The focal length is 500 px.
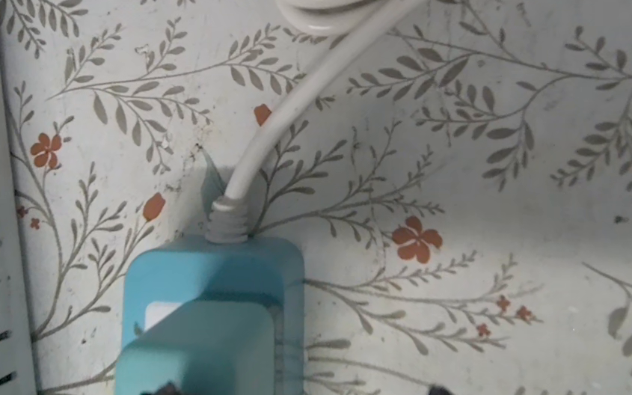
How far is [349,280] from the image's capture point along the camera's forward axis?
173 mm

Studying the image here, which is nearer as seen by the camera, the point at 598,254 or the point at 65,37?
the point at 598,254

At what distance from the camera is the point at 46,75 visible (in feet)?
0.61

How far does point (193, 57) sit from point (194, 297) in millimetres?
80

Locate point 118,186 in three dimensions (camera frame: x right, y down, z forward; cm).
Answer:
(-7.2, -0.5, 18.3)

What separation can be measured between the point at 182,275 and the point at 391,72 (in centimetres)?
9.0

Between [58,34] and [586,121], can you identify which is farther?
[58,34]

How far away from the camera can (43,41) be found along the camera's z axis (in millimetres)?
185

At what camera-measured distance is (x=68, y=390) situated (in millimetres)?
188

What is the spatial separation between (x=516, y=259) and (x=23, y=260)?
173 millimetres

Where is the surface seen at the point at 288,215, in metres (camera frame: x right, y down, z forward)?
(-0.010, 0.005, 0.175)

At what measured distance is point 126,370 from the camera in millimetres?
104

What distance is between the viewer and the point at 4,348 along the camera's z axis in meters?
0.17

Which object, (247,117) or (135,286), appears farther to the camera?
(247,117)

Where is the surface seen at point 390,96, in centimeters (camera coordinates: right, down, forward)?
(2.5, -3.3, 16.8)

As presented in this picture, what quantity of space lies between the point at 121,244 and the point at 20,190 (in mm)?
45

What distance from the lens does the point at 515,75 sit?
0.16 metres

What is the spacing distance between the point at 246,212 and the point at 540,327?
0.323 ft

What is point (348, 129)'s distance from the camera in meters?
0.17

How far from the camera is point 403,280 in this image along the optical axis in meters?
0.17

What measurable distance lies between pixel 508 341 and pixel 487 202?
4.1cm
